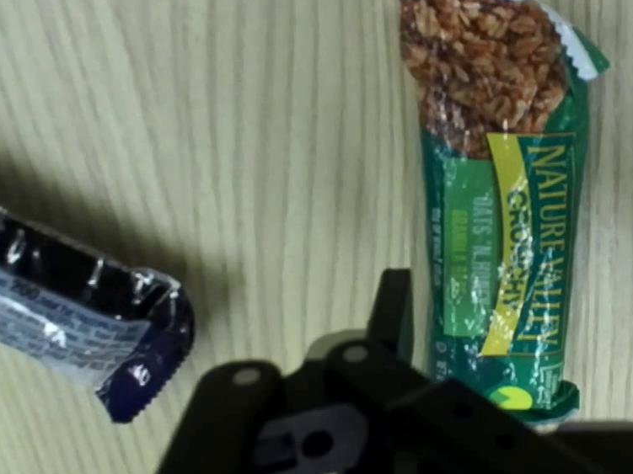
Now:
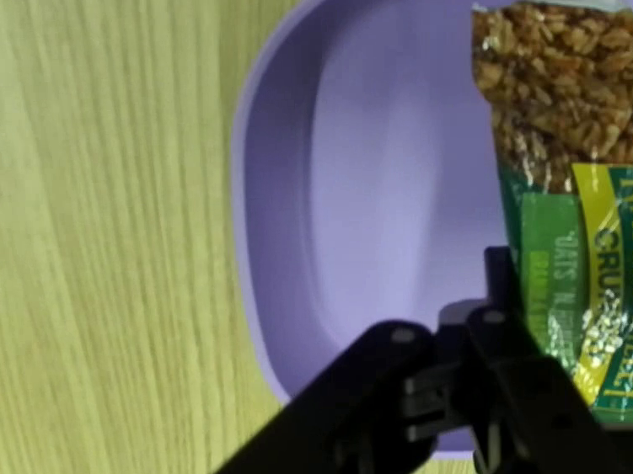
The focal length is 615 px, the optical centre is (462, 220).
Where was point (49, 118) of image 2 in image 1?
hidden
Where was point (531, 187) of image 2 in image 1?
moved
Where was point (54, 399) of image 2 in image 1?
out of view
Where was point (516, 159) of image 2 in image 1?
moved
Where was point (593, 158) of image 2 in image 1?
moved
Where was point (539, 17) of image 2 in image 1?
moved
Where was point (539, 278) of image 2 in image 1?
moved
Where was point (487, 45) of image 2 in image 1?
moved
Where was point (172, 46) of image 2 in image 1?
[610, 354]
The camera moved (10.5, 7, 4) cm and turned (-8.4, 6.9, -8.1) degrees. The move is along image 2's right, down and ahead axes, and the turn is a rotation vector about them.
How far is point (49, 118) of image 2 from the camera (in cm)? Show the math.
In image 1: hidden, so can't triangulate
Depth ≈ 18.6 cm
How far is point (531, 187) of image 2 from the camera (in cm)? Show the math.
In image 1: it moved, so can't triangulate
Depth ≈ 13.8 cm
